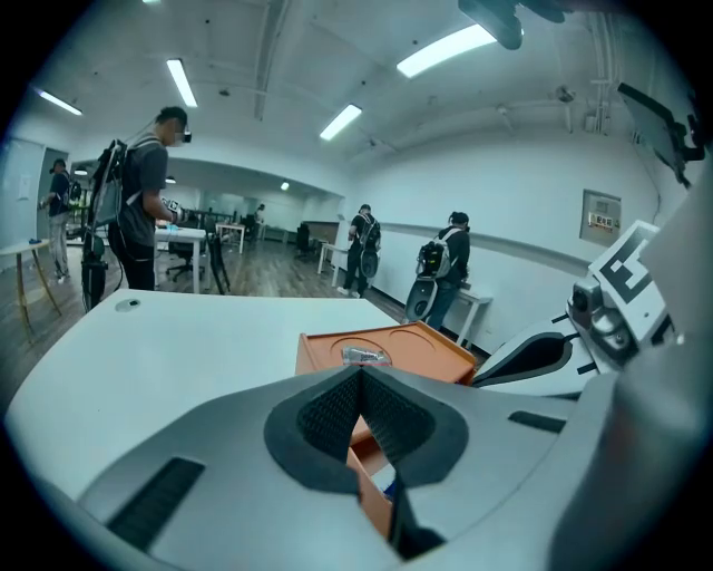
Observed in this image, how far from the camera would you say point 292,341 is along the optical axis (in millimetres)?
316

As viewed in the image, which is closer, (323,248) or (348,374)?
(348,374)

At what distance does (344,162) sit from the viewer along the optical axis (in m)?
4.026

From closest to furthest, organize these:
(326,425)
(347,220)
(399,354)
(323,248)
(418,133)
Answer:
(326,425) → (399,354) → (418,133) → (323,248) → (347,220)

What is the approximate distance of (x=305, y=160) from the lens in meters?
3.561

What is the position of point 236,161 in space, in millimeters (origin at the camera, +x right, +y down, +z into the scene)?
(-2802, -2772, 2828)

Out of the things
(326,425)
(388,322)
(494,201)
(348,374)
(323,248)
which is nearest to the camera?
(326,425)

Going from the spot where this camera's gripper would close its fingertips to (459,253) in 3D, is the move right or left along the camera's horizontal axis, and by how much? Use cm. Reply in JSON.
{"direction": "right", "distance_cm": 97.7}

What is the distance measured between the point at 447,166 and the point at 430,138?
30.63 inches

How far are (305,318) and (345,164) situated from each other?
4966mm

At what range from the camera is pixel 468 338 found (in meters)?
2.021

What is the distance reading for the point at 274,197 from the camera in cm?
458.7

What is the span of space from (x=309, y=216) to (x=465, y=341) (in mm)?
5324

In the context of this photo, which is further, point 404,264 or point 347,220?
point 347,220

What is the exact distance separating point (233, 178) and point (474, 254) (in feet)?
19.677

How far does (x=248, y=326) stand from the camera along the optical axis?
1.032 ft

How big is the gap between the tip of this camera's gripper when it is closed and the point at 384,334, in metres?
0.173

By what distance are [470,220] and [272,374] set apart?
265.5 centimetres

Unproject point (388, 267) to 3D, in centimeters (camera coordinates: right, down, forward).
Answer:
(57.8, -31.5, 337.0)

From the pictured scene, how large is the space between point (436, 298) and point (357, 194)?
12.254 ft

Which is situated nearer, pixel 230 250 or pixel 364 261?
pixel 364 261

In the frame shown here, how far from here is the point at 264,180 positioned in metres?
4.176

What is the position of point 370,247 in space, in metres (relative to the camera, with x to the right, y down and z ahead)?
(0.168, -0.561, 2.610)

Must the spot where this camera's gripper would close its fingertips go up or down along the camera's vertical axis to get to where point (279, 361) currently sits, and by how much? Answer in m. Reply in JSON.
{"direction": "down", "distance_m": 0.081}

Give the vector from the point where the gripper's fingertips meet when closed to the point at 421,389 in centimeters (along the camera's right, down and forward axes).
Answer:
(2.1, -0.4, -4.2)

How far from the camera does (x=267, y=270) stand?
319.5 cm

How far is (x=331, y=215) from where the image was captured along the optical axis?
4957mm
